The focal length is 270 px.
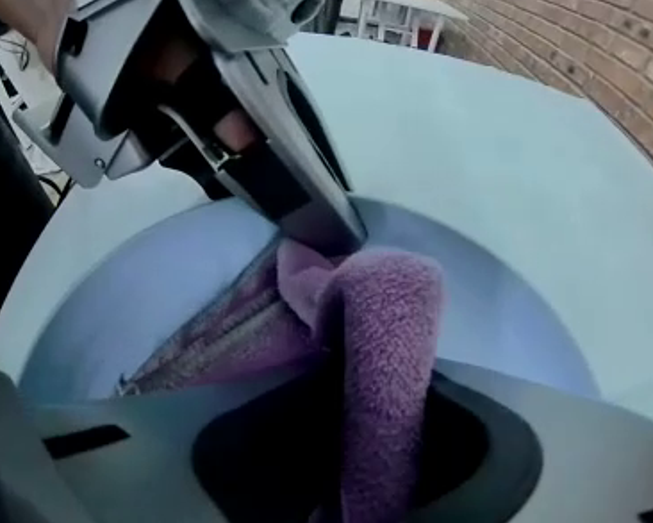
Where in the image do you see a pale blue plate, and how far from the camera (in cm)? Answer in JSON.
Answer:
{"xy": [532, 347], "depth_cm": 10.7}

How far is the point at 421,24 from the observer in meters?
0.985

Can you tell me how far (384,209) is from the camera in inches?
5.05

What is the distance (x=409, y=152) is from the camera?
0.702 ft

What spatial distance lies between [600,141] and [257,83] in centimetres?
50.1

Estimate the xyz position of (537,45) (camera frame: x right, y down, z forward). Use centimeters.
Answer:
(65.0, -67.8, 51.6)

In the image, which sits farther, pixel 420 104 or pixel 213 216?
pixel 420 104

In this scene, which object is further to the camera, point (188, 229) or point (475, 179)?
point (475, 179)

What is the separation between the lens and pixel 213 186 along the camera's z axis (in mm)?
128

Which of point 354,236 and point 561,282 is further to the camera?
point 561,282

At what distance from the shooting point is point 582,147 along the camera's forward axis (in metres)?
0.245

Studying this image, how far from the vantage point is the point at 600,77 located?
1.083ft

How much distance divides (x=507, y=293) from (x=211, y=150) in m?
0.142

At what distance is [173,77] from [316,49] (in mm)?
383

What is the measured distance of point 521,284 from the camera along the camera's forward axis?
0.357ft

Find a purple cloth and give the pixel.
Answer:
(377, 347)

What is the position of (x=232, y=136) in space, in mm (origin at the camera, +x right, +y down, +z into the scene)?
(-32, -40, 83)

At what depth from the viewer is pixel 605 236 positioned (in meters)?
0.166

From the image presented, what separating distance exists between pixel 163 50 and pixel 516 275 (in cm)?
16.8
